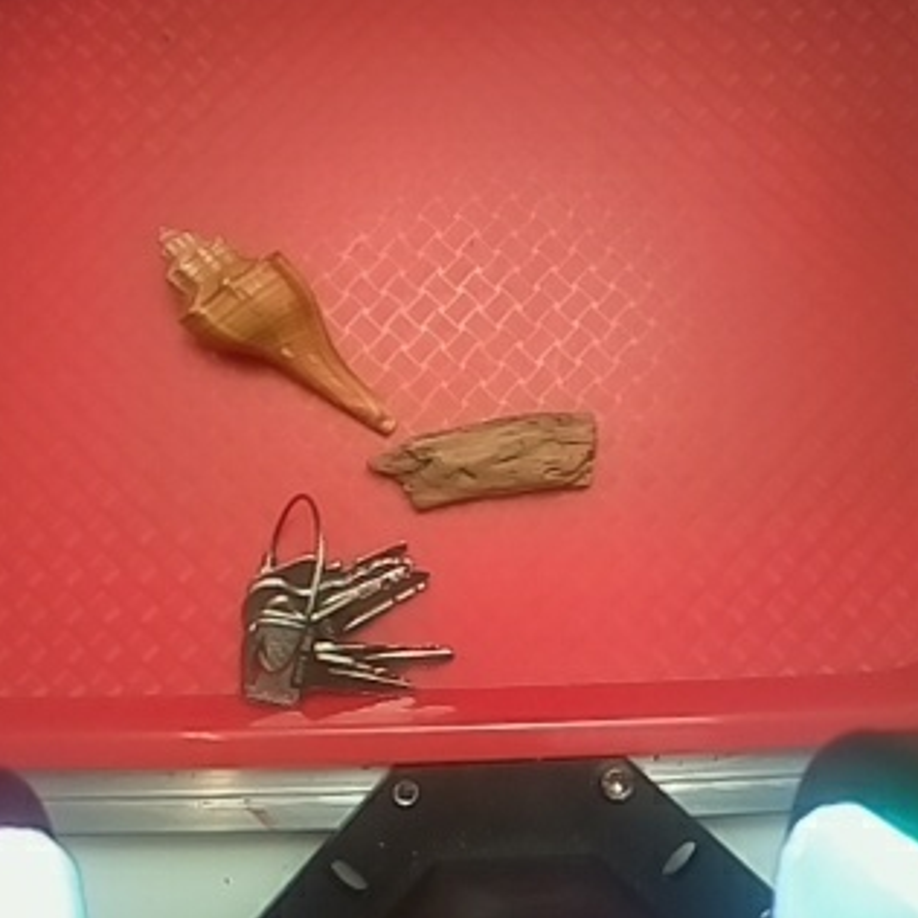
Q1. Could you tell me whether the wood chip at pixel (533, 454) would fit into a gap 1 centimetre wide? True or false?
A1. false

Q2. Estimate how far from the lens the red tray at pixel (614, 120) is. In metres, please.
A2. 0.303 metres

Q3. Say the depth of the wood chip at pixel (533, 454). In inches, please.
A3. 11.3 inches

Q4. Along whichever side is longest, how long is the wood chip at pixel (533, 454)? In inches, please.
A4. 2.5 inches

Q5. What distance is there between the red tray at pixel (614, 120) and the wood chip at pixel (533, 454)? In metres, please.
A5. 0.111 metres

